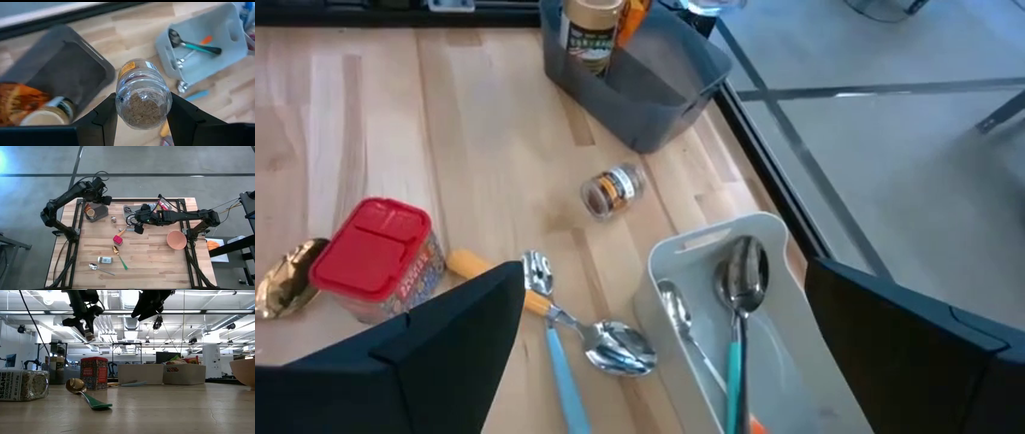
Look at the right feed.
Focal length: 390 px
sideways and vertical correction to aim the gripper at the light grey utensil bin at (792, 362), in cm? right: 13.0 centimeters, down: 19.7 centimeters
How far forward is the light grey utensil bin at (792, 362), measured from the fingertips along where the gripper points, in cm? approximately 19.3 centimeters
